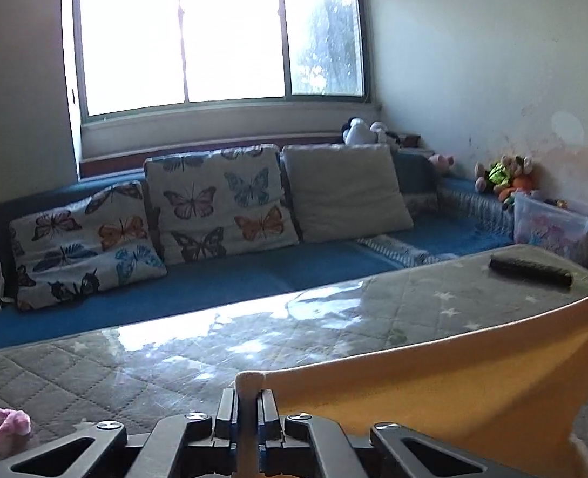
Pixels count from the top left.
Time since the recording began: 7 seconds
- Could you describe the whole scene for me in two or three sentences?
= A blue sofa with three cushions sits below a bright window, with some soft toys around its far end. In front of it is a grey quilted surface with a pattern of stars. In the foreground, the gripper is at the edge of an orange-yellow cloth.
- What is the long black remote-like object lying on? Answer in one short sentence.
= It is lying on the grey quilted surface.
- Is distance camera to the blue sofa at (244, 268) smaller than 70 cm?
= No.
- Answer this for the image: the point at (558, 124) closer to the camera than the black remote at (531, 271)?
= No.
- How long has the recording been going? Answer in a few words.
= 7 seconds
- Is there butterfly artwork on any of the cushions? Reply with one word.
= Yes
